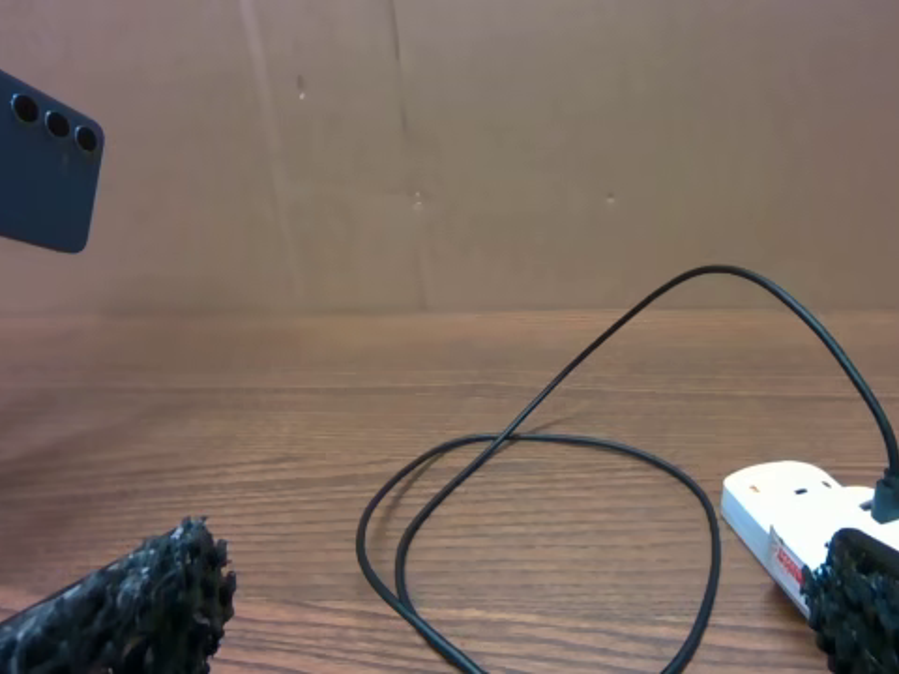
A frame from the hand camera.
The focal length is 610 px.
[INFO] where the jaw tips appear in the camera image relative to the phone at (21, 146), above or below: Below
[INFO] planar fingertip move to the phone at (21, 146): Left by 247 millimetres; up by 33 millimetres
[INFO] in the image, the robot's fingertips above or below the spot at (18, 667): Above
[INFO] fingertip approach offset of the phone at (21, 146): 229 millimetres
